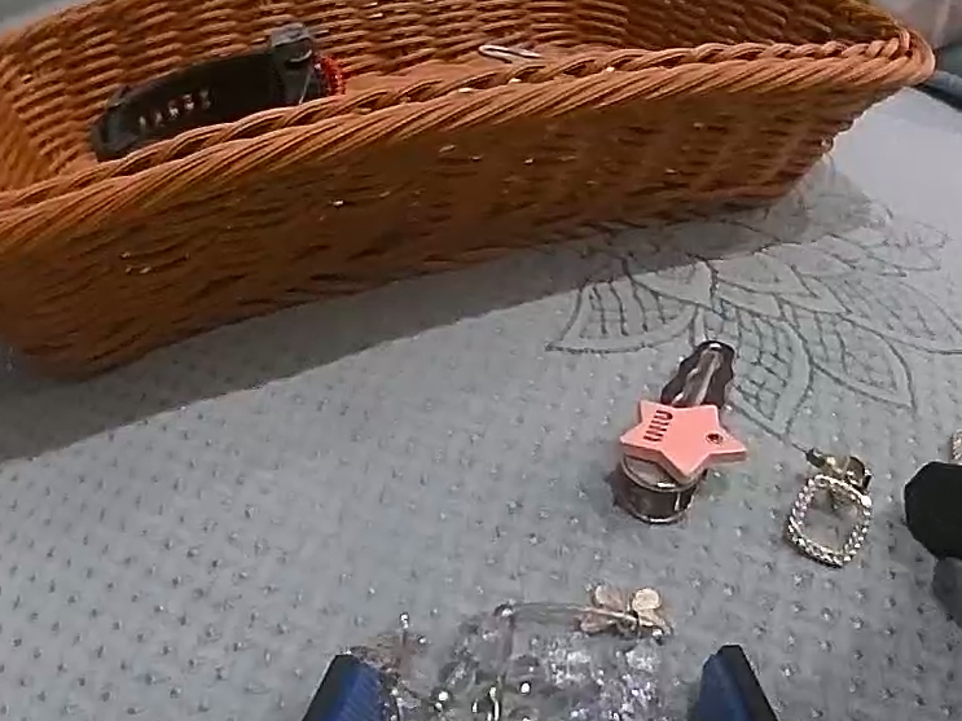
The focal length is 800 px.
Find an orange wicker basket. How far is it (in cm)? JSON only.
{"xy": [689, 83], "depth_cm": 15.5}
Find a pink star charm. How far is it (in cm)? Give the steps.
Pixel: (689, 440)
Opposite edges: (639, 415), (730, 461)
Size in the image = sqrt((730 - 639)^2 + (461 - 415)^2) = 102 px
Physical size ≈ 1.9 cm
Distance = focal length * physical size / size in the image = 800 * 1.9 / 102 = 14.9 cm
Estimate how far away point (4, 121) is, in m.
0.206
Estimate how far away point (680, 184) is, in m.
0.211
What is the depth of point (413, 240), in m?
0.188
